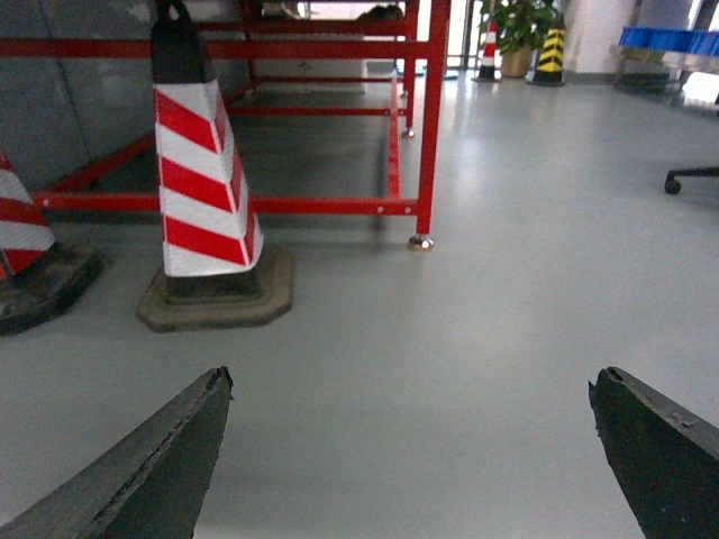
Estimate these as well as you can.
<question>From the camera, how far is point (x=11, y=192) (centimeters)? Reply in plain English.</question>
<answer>Looking through the camera, point (x=11, y=192) is about 104.6 centimeters away.</answer>
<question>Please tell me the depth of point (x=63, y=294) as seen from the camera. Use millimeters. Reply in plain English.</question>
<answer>The depth of point (x=63, y=294) is 1081 millimeters.</answer>
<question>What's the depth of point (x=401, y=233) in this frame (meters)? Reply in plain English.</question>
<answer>The estimated depth of point (x=401, y=233) from the camera is 1.474 meters.</answer>
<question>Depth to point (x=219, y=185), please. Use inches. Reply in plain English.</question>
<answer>Point (x=219, y=185) lies at roughly 38.3 inches from the camera.</answer>
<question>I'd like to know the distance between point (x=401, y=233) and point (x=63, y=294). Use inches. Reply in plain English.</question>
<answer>Measured point to point, point (x=401, y=233) and point (x=63, y=294) are 37.6 inches apart.</answer>
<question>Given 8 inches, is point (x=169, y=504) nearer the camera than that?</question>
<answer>yes</answer>
